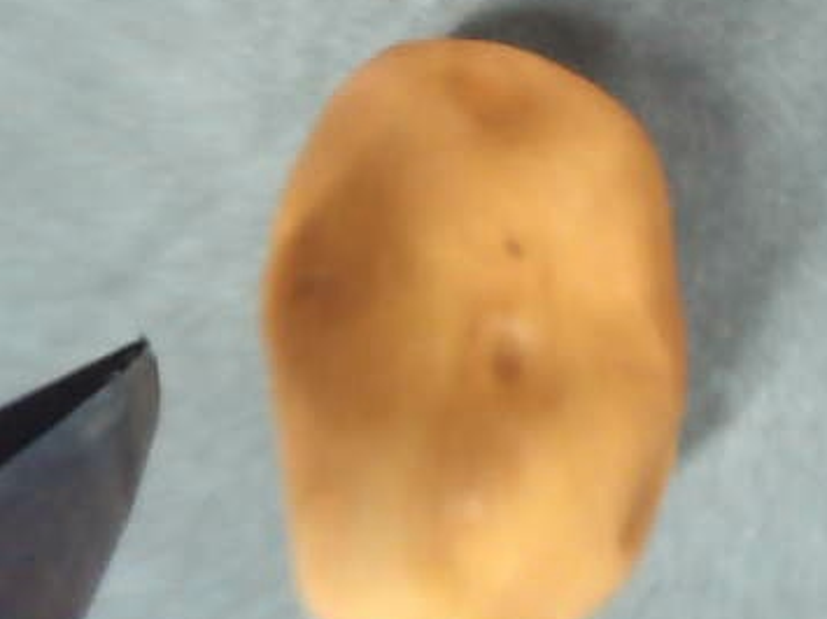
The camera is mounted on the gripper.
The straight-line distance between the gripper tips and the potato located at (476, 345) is 8 mm.
